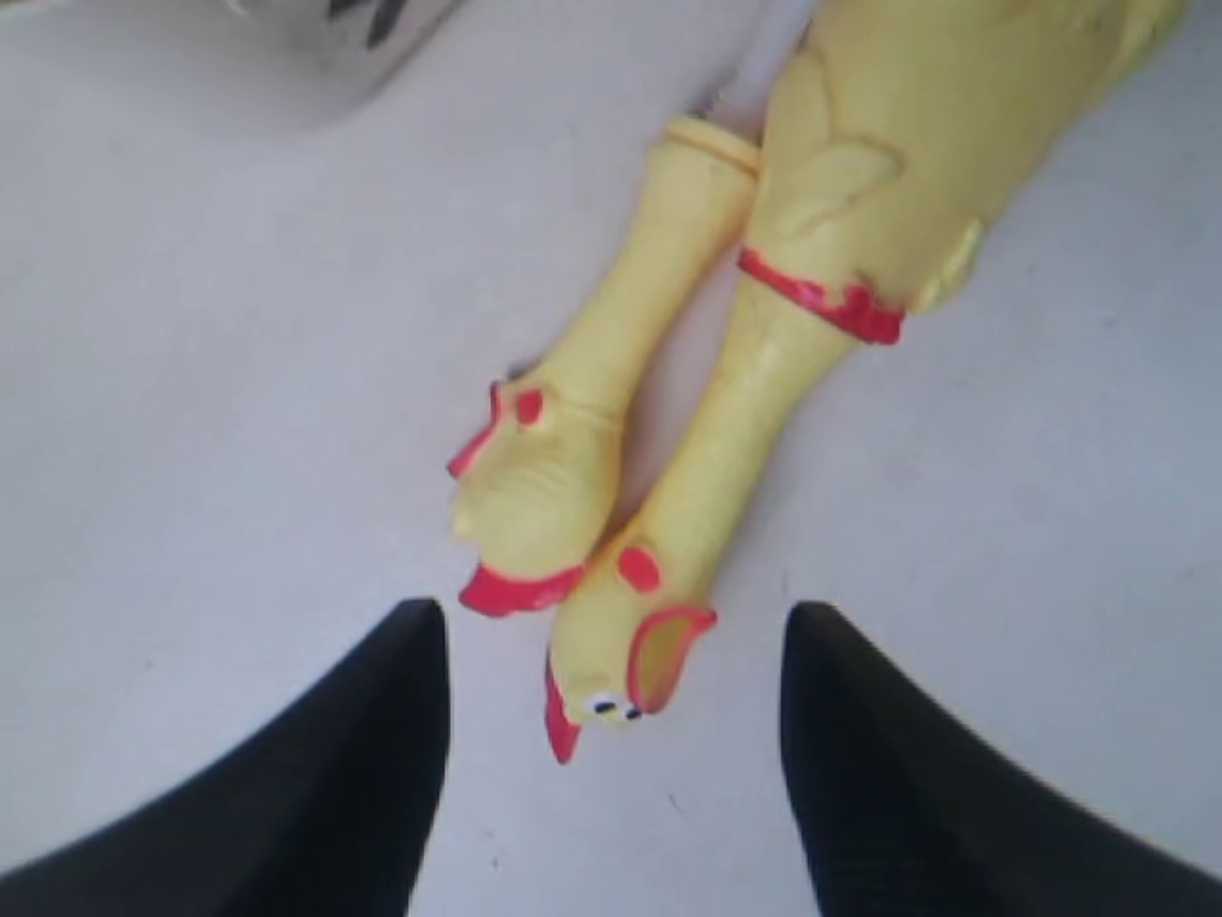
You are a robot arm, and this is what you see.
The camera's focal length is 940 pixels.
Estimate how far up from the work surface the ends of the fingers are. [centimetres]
19

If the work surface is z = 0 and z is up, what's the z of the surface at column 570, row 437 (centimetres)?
3

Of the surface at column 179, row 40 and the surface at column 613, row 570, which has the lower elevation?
surface at column 179, row 40

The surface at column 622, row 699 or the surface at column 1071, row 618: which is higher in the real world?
surface at column 622, row 699

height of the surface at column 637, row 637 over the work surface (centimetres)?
5

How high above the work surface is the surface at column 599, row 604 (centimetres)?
4

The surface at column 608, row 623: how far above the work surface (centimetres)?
4

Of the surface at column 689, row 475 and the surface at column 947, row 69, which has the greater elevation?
surface at column 947, row 69

